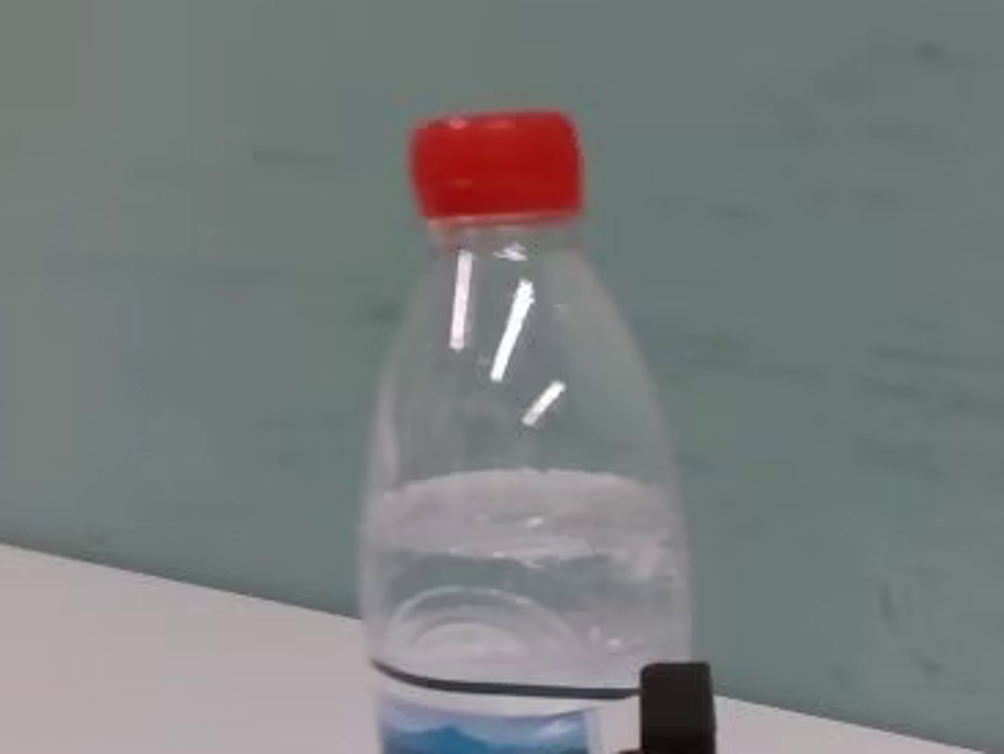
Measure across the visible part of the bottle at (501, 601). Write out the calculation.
Real span ~ 6.2 cm
Edge pixels: (360, 601), (689, 601)
Apparent span = 689 - 360 = 329 px
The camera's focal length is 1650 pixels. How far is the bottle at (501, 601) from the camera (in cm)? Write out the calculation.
Distance = focal length * real span / apparent span = 1650 * 6.2 / 329 = 31.1 cm
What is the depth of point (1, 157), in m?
0.867
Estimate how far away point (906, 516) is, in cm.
59.2
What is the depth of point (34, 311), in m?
0.878
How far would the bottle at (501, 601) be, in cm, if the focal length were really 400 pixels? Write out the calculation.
Distance = focal length * real span / apparent span = 400 * 6.2 / 329 = 7.5 cm
